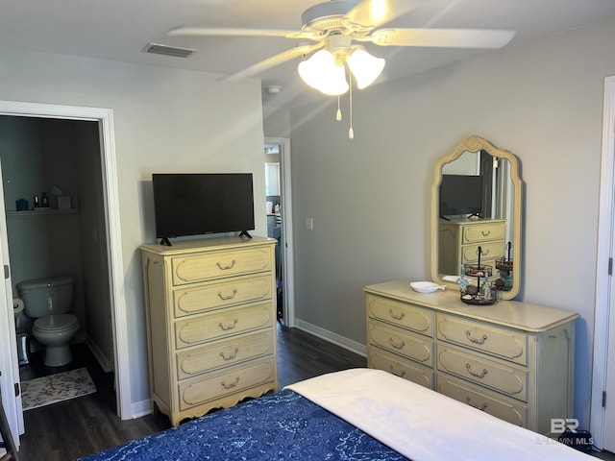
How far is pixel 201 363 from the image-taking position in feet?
9.64

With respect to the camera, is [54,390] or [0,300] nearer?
[0,300]

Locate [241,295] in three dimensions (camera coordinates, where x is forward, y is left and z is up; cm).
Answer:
(307, 45, -44)

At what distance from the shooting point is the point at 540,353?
2330mm

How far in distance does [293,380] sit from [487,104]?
98.8 inches

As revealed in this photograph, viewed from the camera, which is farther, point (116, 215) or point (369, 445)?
point (116, 215)

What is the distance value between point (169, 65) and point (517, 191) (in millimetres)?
2433

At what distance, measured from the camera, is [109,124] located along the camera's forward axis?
116 inches

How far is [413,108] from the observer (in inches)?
136

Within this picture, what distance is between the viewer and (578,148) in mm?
2545

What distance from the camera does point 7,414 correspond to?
108 inches

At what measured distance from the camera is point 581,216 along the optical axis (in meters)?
2.55

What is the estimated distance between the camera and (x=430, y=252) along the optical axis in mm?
3424

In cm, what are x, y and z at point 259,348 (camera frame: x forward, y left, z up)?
(319, 33, -83)

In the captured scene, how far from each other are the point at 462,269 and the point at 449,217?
382 mm

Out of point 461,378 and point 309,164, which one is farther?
point 309,164

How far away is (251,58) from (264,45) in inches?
11.3

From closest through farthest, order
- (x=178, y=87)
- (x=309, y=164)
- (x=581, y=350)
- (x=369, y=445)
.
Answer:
1. (x=369, y=445)
2. (x=581, y=350)
3. (x=178, y=87)
4. (x=309, y=164)

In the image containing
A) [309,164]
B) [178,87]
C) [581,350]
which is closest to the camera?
[581,350]

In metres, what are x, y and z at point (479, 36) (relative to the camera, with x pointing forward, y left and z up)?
(1.63, -0.62, 0.70)

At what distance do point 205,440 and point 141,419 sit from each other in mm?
1781

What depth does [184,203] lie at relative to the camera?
3.09 m

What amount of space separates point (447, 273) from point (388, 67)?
60.0 inches
